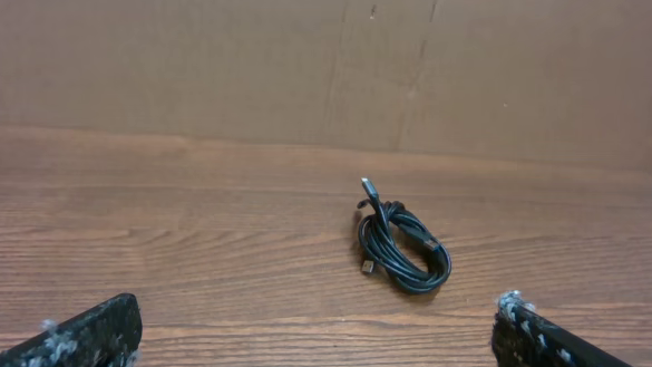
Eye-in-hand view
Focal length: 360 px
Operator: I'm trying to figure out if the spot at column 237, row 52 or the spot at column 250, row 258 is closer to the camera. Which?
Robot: the spot at column 250, row 258
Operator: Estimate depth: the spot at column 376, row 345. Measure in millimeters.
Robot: 294mm
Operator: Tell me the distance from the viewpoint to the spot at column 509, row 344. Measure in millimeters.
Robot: 88mm
